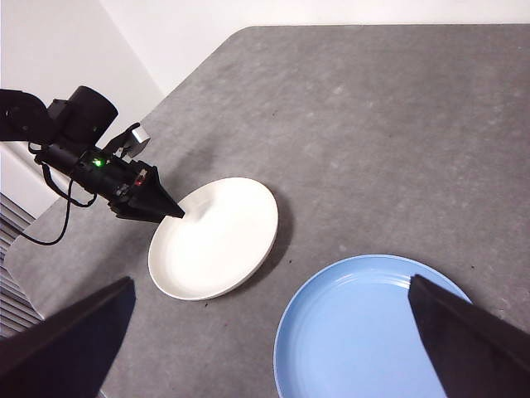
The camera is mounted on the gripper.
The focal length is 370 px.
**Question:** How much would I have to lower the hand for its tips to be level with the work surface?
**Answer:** 28.7 cm

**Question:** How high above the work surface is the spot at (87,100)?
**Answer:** 21.9 cm

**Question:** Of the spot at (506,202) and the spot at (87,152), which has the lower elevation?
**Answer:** the spot at (506,202)

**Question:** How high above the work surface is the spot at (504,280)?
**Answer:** 0.0 cm

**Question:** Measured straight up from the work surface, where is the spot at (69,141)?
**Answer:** 19.9 cm

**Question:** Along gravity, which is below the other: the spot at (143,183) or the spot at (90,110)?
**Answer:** the spot at (143,183)

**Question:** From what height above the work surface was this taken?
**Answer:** 39.3 cm

